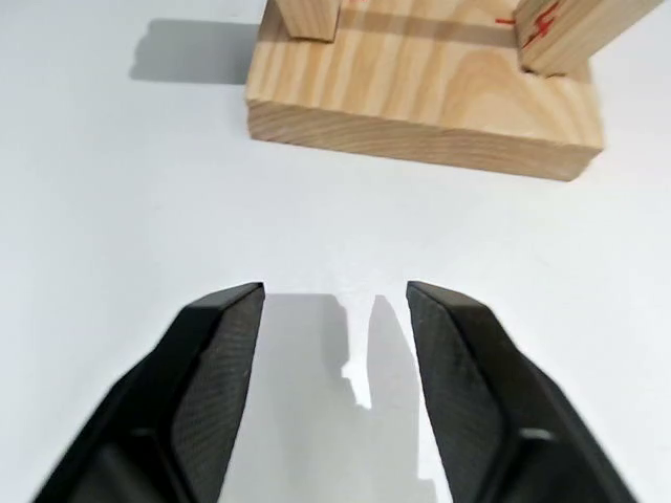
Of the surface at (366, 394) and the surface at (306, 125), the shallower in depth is the surface at (366, 394).
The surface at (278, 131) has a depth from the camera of 147 millimetres.
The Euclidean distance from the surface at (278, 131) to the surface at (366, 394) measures 121 millimetres.
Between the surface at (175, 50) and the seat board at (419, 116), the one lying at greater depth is the surface at (175, 50).
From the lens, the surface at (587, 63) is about 141 millimetres away.
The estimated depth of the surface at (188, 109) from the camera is 154 millimetres.
